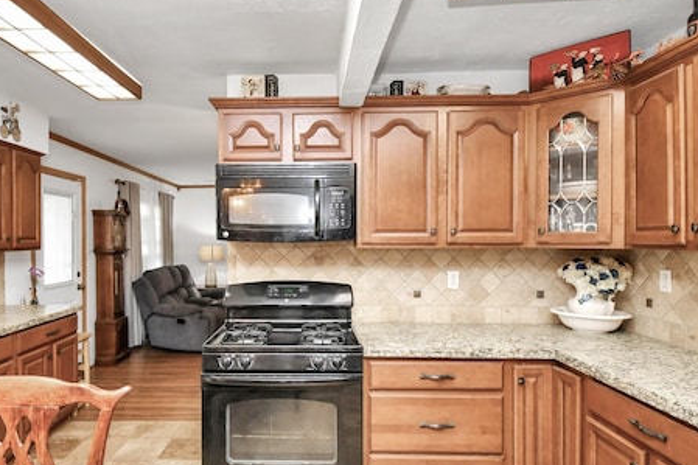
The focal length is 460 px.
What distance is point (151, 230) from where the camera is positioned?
274 inches

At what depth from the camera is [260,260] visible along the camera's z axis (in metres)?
2.79

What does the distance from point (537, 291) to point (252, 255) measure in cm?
173

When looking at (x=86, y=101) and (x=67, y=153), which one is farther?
(x=67, y=153)

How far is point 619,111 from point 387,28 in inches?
51.0

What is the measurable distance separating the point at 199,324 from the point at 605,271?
14.5ft

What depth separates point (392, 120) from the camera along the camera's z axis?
2.57 metres

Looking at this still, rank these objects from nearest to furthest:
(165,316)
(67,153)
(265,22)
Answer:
(265,22) → (67,153) → (165,316)

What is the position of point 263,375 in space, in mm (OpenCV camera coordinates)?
(-398, 659, 2041)

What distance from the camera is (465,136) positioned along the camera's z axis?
8.48ft

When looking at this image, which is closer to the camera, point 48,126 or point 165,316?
point 48,126

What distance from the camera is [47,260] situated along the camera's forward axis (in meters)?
4.19

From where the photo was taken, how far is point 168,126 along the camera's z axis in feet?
13.4

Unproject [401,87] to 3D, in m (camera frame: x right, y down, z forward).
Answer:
(0.29, -0.84, 2.74)

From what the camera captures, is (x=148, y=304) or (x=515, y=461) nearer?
(x=515, y=461)

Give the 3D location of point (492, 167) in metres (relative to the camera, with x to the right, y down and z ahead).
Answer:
(0.76, -0.35, 2.58)

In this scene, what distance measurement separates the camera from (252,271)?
277 centimetres

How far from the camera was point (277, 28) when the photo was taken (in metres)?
2.24

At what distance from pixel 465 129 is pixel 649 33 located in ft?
3.23

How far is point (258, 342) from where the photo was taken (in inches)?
85.7

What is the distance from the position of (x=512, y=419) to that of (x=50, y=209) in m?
4.48

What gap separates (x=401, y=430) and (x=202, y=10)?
2.15 m

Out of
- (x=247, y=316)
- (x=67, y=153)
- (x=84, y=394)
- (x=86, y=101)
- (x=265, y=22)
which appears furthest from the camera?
(x=67, y=153)
